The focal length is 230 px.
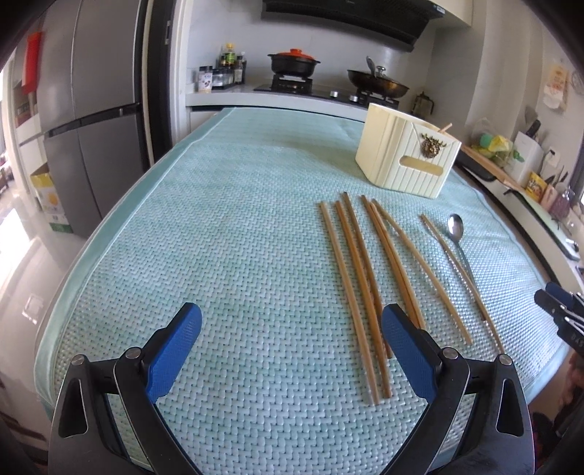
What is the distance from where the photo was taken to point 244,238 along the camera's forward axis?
0.22 metres

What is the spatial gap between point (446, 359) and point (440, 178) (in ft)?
1.23

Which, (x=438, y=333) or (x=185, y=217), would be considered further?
(x=185, y=217)

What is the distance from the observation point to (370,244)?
0.777 ft

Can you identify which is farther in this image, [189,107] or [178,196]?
[189,107]

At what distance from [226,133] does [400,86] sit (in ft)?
2.83

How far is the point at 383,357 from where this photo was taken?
0.460ft

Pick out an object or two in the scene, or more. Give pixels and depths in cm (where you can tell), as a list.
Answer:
- grey fridge (91, 110)
- cream utensil holder (405, 155): 30.5 cm
- light green woven mat (219, 238): 21.6 cm
- metal spoon (456, 230): 26.9 cm

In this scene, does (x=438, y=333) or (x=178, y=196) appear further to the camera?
(x=178, y=196)

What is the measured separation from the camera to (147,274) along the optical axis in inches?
6.65

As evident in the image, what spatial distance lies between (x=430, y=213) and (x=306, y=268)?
248 millimetres

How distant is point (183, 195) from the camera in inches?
10.40

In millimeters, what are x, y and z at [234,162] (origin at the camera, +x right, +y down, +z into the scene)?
(-91, -130, 347)

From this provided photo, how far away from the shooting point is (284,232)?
0.774 ft

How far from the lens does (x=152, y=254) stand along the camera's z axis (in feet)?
0.61

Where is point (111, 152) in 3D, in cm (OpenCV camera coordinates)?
(-78.0, -39.1, 69.9)

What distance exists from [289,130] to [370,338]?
516 mm

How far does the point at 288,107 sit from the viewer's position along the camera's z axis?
70.5cm
